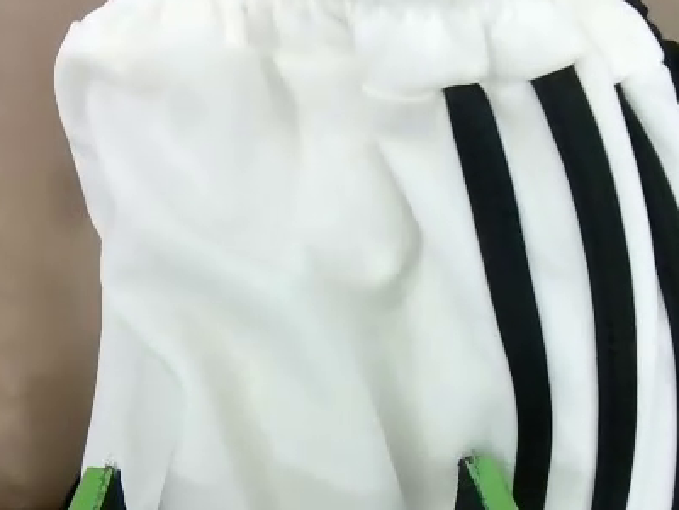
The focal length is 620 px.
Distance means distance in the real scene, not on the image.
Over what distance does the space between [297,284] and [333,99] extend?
0.127ft

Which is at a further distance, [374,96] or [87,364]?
[87,364]

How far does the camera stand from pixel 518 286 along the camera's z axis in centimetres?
12.2

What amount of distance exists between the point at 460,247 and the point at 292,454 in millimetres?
58

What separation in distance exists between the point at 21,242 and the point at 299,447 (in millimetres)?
118

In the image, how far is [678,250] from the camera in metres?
0.127

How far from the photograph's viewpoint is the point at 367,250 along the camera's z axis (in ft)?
0.411

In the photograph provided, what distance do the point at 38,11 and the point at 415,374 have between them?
6.38 inches

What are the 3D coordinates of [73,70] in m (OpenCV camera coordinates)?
(-0.060, -0.043, 0.128)

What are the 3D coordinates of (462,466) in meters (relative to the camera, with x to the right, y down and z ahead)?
(0.028, 0.046, 0.127)

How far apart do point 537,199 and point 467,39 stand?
3.5 cm

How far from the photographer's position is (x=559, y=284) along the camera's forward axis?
122mm

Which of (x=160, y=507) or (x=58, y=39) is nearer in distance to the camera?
(x=160, y=507)

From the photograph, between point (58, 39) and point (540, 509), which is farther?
point (58, 39)

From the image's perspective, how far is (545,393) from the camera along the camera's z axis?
12.4cm

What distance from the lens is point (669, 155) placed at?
0.411 feet

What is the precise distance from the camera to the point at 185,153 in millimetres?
126

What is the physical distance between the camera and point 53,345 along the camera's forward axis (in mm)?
187

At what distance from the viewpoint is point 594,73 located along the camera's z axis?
118 millimetres

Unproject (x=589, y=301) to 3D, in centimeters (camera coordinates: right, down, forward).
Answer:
(5.3, 0.9, 12.2)

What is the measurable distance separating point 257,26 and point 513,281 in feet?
0.246
